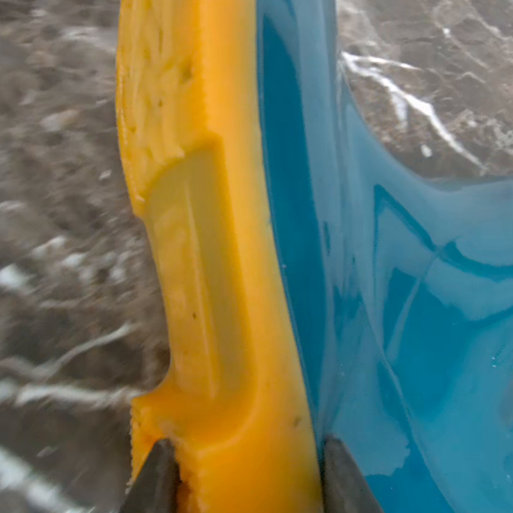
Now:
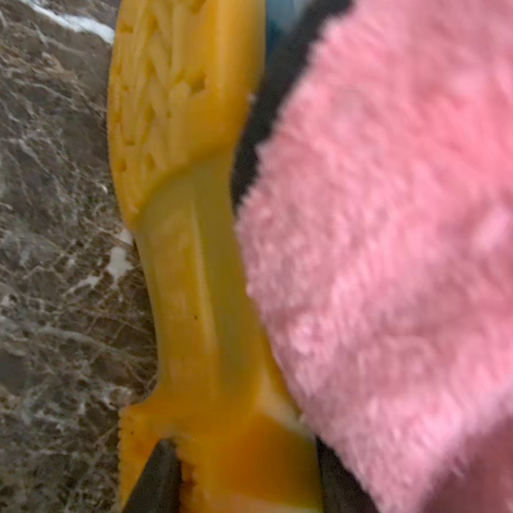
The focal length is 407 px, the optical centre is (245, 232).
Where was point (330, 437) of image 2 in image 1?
moved
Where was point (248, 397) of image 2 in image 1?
moved
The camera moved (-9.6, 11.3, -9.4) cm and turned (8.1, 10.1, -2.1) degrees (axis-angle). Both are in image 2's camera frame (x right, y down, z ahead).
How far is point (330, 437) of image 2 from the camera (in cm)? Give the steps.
In image 1: it moved, so can't triangulate
Depth ≈ 7.5 cm
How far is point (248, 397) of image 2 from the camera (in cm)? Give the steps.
In image 1: it moved, so can't triangulate
Depth ≈ 7.9 cm
